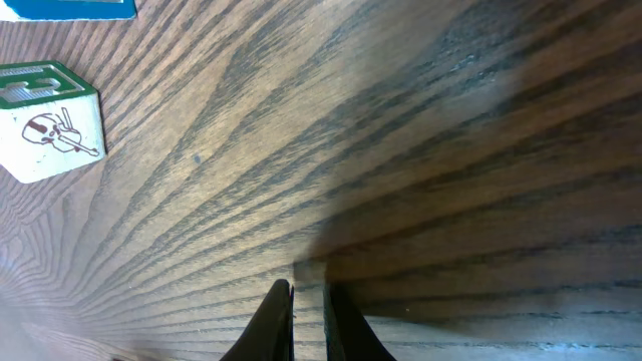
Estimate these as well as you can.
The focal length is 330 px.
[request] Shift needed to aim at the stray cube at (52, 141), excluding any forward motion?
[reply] left: 0.094 meters and up: 0.036 meters
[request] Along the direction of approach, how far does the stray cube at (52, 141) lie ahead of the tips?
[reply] 0.037 meters
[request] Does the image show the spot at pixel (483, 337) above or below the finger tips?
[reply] below
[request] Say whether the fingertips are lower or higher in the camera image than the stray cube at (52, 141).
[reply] lower
